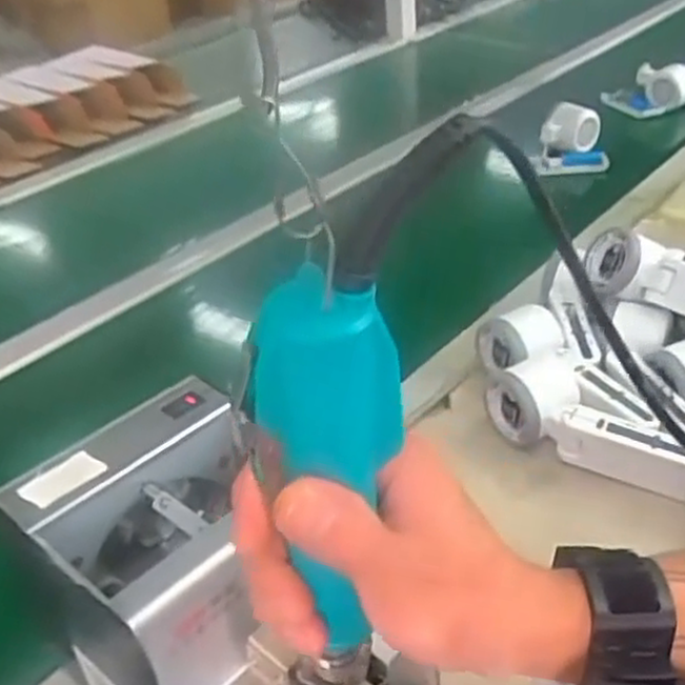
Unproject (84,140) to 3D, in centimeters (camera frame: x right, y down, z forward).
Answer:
(-37.2, -29.2, 123.5)

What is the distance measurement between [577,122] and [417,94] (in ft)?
1.750

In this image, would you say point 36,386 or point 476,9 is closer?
point 36,386

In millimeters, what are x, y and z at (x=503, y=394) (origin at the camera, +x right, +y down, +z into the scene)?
(119, 38, 588)

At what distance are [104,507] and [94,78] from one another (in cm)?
104.0

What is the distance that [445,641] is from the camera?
0.916 feet

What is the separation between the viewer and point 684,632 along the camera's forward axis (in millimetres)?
308

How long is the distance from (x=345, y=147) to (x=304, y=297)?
50.51 inches

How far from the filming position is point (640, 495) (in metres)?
0.541

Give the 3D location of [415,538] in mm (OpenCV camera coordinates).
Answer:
(26, 69, 281)

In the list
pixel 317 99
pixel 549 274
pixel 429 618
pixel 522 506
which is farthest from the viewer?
pixel 317 99

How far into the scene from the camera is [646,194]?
0.889 meters

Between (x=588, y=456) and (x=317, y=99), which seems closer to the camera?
(x=588, y=456)

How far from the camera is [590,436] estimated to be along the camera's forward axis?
54.0 centimetres

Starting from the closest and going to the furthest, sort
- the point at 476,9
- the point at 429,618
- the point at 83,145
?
the point at 429,618 → the point at 83,145 → the point at 476,9

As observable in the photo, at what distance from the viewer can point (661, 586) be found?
12.27 inches

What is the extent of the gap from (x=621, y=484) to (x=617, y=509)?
19 mm

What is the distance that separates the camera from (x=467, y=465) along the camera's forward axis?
57.5 cm

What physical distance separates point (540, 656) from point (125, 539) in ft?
0.737

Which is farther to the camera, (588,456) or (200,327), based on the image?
(200,327)

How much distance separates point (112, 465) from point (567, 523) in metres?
0.306

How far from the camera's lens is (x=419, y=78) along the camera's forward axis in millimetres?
1500

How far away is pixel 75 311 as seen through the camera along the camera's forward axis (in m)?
0.798
